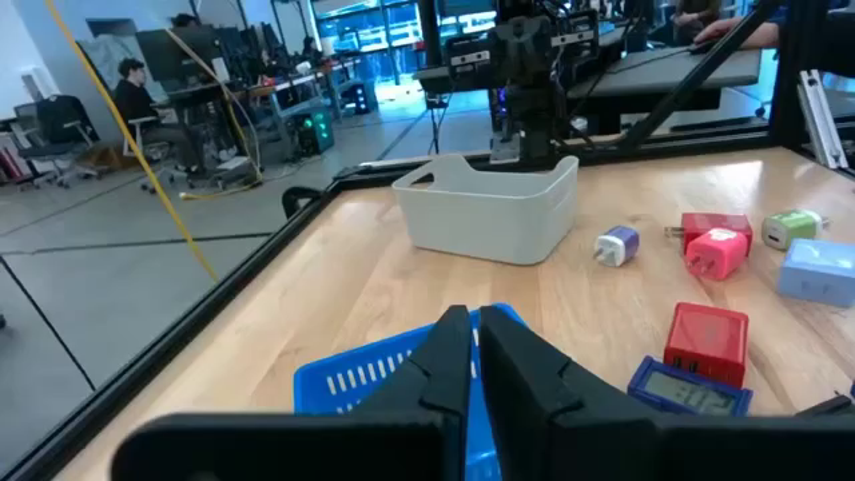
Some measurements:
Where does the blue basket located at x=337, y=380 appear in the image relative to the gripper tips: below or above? below
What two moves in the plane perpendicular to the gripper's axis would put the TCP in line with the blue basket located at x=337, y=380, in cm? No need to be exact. 7 to the left, 13 down
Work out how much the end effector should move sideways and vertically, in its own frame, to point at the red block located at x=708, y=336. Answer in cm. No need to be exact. 18 to the right, 10 down
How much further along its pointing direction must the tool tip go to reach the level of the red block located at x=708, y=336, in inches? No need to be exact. 6
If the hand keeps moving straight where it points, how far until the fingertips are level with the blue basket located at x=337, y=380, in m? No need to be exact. 0.15
